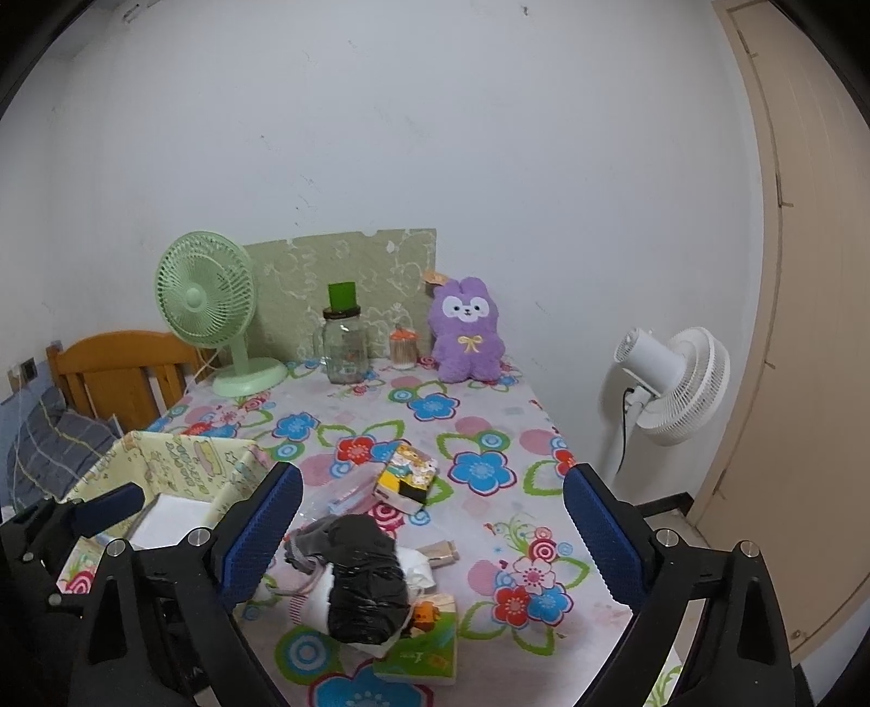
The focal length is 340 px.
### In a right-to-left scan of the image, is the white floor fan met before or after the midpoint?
Before

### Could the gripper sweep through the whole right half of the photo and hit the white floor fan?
Yes

